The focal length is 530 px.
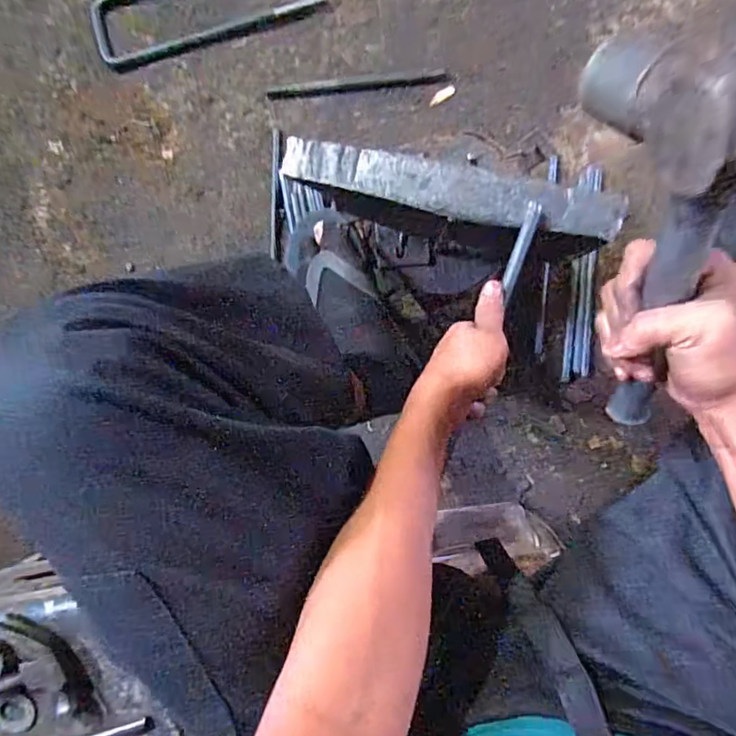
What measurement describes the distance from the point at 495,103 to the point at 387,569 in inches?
30.55

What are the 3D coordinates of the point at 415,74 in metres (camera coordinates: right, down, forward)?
(0.075, -0.449, 0.870)

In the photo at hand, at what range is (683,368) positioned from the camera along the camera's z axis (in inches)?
12.10

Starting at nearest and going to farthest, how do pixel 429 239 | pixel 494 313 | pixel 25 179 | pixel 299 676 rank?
pixel 299 676 → pixel 494 313 → pixel 429 239 → pixel 25 179

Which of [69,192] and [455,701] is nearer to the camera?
[455,701]

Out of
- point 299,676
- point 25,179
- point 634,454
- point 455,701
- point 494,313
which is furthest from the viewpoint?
point 25,179

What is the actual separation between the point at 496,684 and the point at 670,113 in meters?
0.338

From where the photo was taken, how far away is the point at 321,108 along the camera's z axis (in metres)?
0.871

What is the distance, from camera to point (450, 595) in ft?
1.385

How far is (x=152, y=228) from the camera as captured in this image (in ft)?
2.875

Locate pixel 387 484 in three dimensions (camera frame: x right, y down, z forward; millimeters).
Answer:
(13, 76, 334)

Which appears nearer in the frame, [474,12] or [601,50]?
[601,50]

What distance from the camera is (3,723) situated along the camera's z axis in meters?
0.488

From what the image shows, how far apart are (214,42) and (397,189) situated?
579 mm

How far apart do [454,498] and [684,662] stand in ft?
1.678

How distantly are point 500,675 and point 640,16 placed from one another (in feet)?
3.084

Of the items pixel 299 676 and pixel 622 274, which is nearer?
pixel 299 676

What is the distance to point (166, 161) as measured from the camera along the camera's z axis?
2.891 ft

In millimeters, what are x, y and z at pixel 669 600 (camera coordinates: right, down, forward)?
(215, 166, 362)

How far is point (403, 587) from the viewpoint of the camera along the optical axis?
0.986 feet

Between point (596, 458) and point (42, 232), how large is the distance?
951 mm

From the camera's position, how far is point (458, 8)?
0.870m

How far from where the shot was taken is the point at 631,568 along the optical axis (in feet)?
1.262
